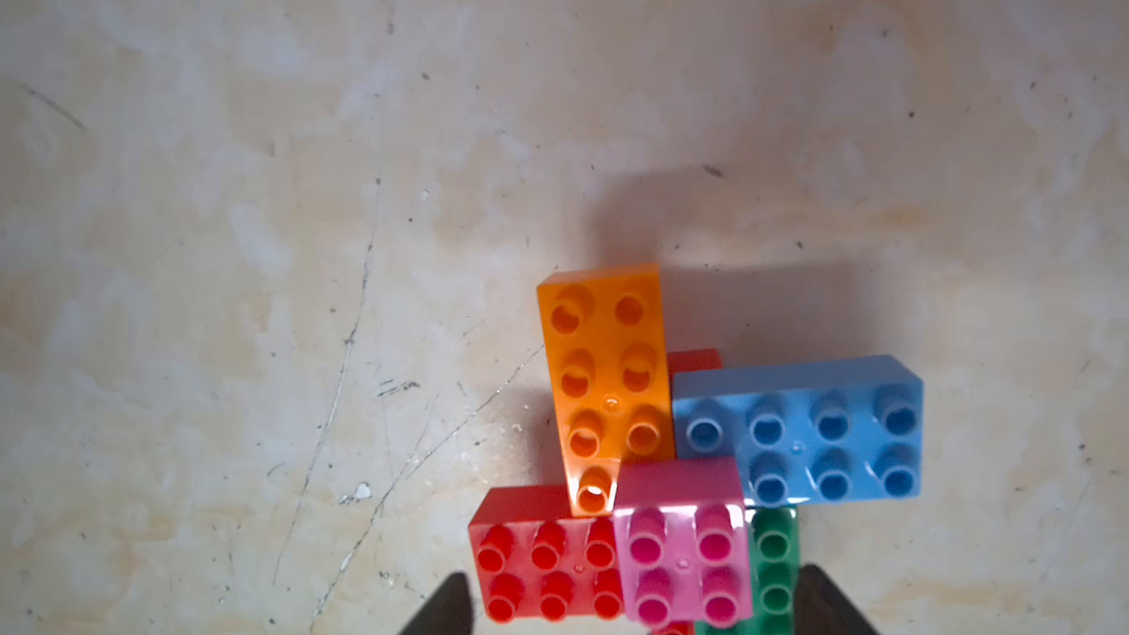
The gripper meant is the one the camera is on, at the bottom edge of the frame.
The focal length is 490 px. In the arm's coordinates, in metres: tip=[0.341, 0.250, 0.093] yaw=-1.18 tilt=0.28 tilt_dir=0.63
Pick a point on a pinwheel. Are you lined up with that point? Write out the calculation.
Pinwheel: at (681, 550)
Going straight down, the gripper lands at: (633, 541)
Gap right in the image ≈ 0.012 m
Gap up in the image ≈ -0.004 m
Image right, in the arm's axes = (cos(yaw), sin(yaw)) = (cos(-1.18), sin(-1.18)) = (0.381, -0.925)
Image up, in the arm's axes = (-sin(yaw), cos(yaw)) = (0.925, 0.381)
Move = gap right × image right + gap up × image up = 0.012 × (0.381, -0.925) + (-0.004) × (0.925, 0.381) = (0.001, -0.013) m
Target = tip + move = (0.341, 0.250) + (0.001, -0.013) = (0.342, 0.237) m
Length of the move = √(0.001² + (-0.013)²) = 0.013 m
Lined up (within 0.02 m)? 0.013 < 0.02, so yes
